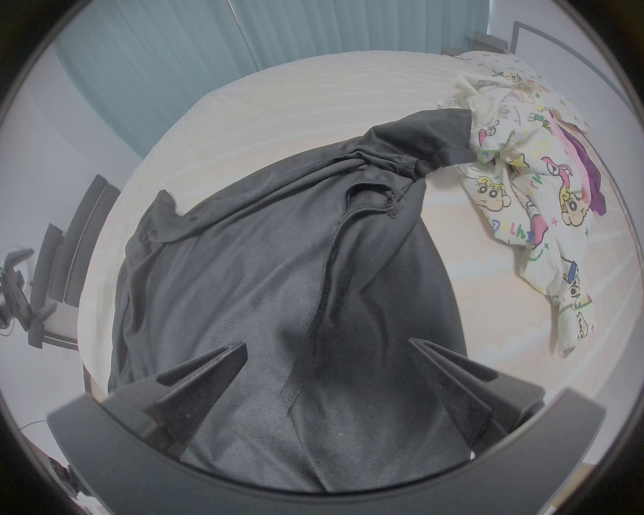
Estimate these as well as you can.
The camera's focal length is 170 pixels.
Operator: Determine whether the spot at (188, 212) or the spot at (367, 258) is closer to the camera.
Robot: spot at (367, 258)
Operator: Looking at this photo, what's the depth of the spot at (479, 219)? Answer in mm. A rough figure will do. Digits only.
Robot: 135
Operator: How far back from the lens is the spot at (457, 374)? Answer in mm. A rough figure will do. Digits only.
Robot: 49
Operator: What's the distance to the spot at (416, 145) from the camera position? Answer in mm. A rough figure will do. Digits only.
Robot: 144
